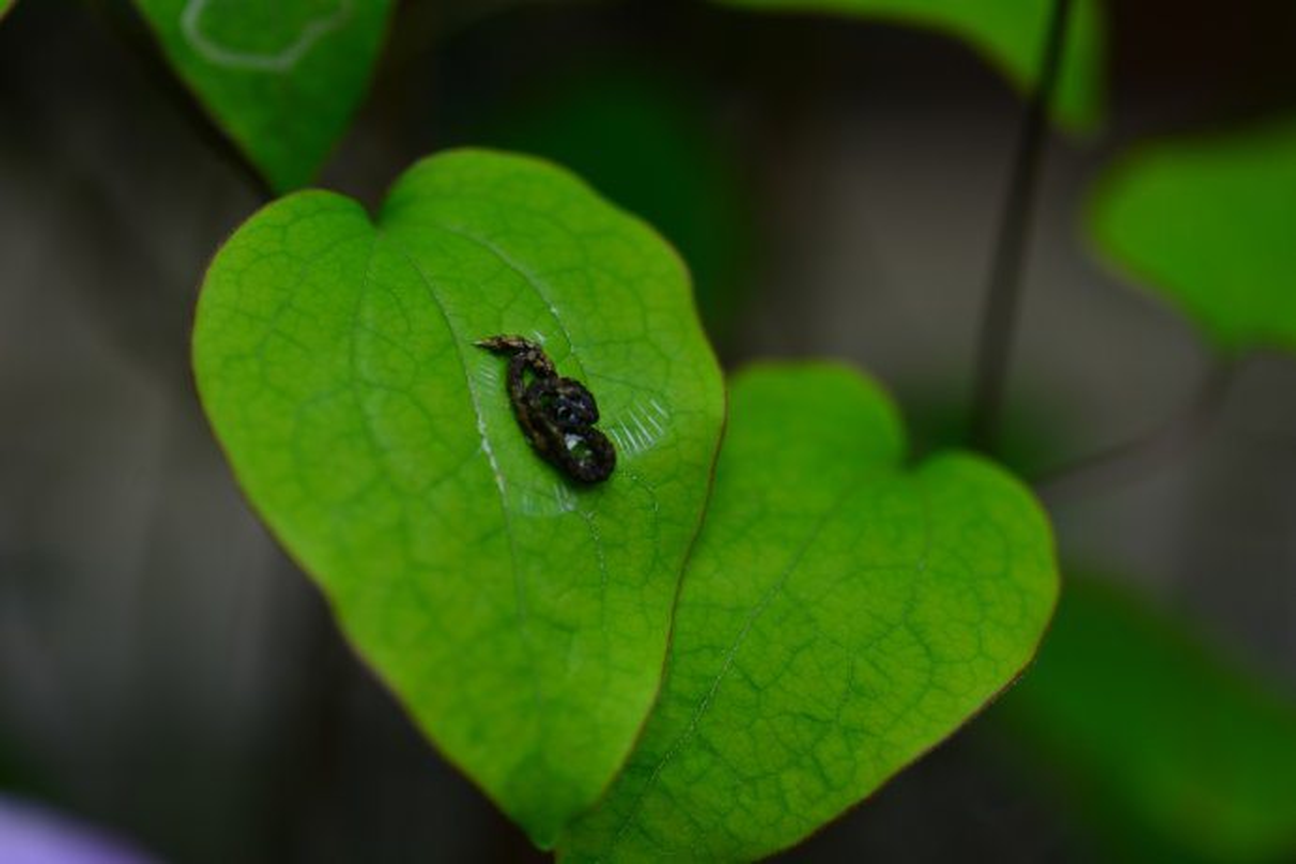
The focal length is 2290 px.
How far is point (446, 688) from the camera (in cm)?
15.3
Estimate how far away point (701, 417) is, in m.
0.172
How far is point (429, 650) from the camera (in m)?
0.153
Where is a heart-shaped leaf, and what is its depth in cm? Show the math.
Position in the image: (453, 455)
Edges: (385, 207), (594, 799)
Apparent span = √((594 - 385)² + (799 - 207)²) = 628 px
Real span ≈ 4.5 cm
Depth = focal length · real span / apparent span = 2290 · 4.5 / 628 = 16.4 cm
